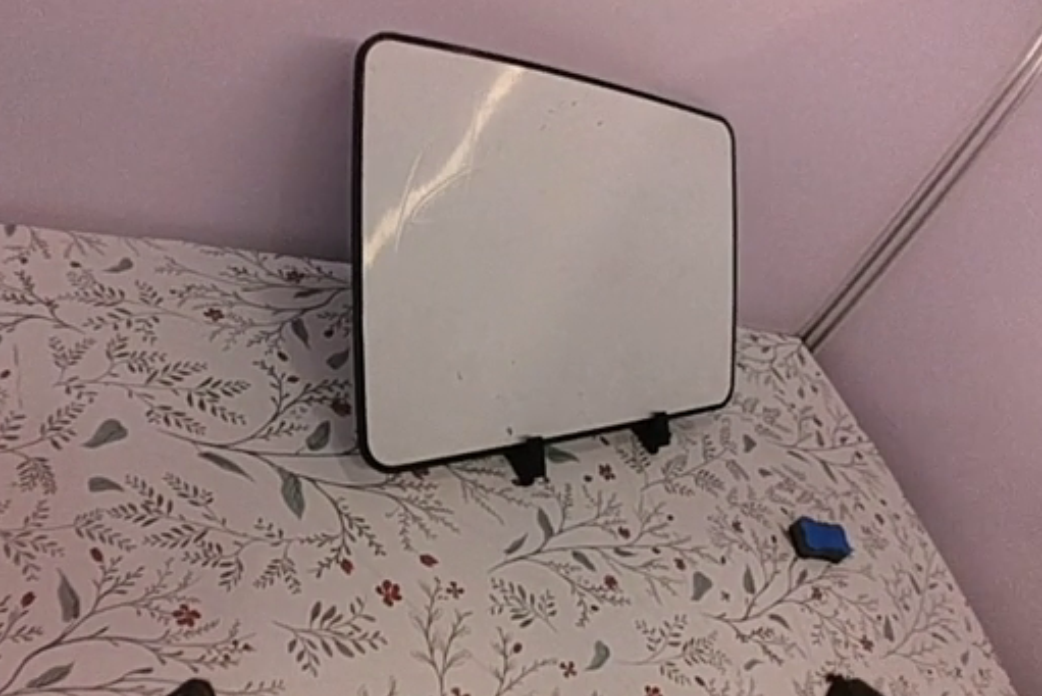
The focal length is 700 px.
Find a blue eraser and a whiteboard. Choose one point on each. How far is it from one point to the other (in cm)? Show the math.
Blue eraser: at (820, 541), depth ≈ 63.0 cm
Whiteboard: at (549, 211), depth ≈ 52.1 cm
Difference in the image plane ≈ 39.8 cm
Depth difference = 63.0 - 52.1 = 10.9 cm
Straight-line distance = sqrt(difference in the image plane^2 + depth difference^2) = sqrt(39.8^2 + 10.9^2) = 41.3 cm
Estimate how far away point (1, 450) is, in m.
0.343
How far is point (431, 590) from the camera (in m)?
0.430
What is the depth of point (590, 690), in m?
0.427
